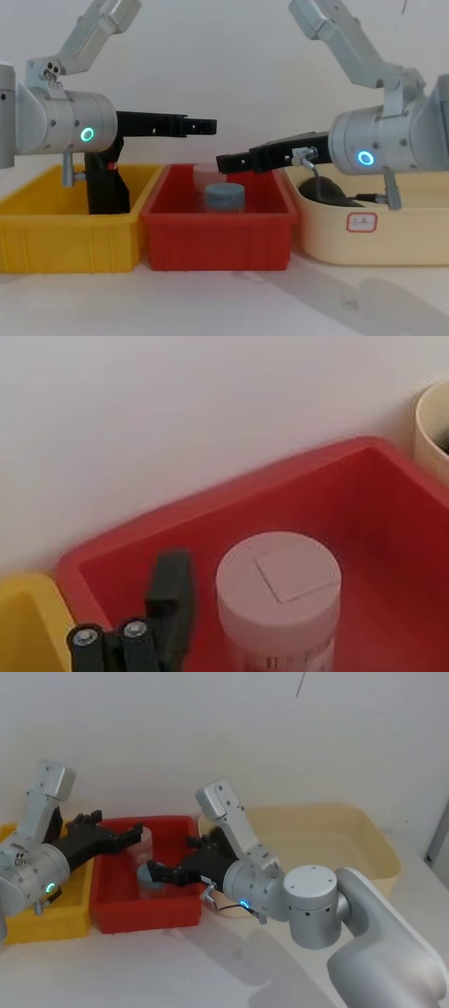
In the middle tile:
The nearer to the camera, of point x=227, y=404 and point x=372, y=502, is point x=227, y=404.
Point x=221, y=386 sits 30.0 cm from the camera.
Between point x=219, y=654 and point x=40, y=588, the object deeper in the scene is point x=219, y=654.
In this photo, of point x=75, y=467 and point x=436, y=374, the more distant one is point x=436, y=374.
The distance from point x=40, y=588 to point x=436, y=374 is 25.3 cm.
